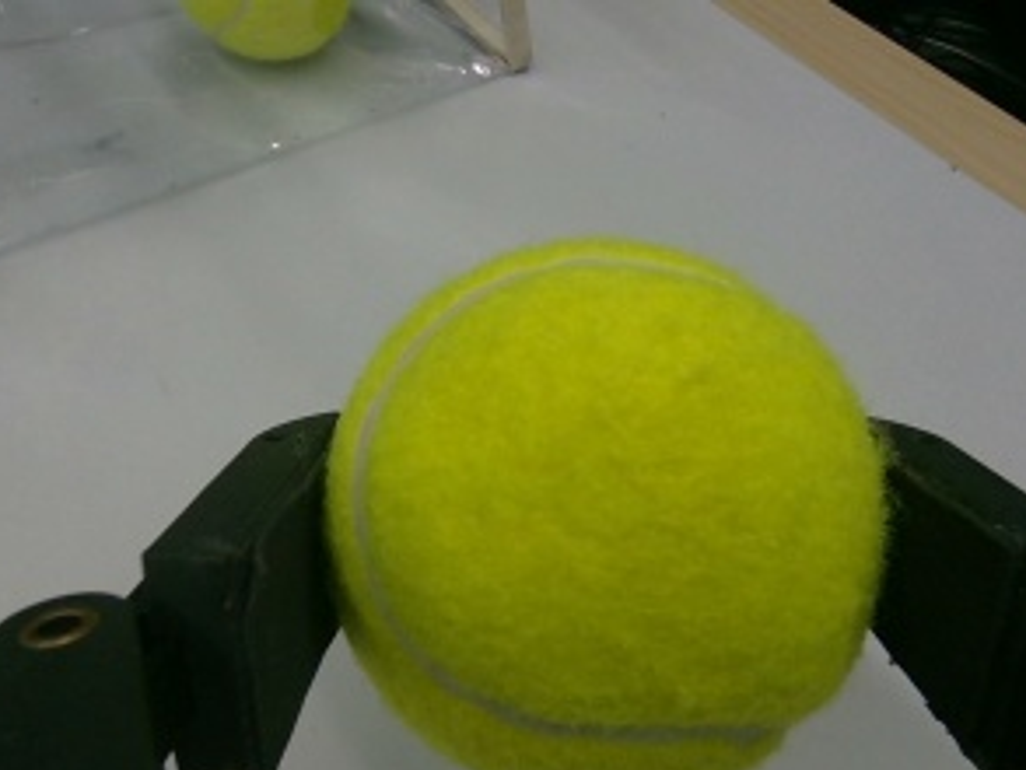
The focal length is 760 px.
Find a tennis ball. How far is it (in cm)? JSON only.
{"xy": [607, 484], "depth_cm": 7.1}
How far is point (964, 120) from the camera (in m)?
0.361
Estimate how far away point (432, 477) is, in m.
0.074
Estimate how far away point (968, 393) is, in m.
0.242
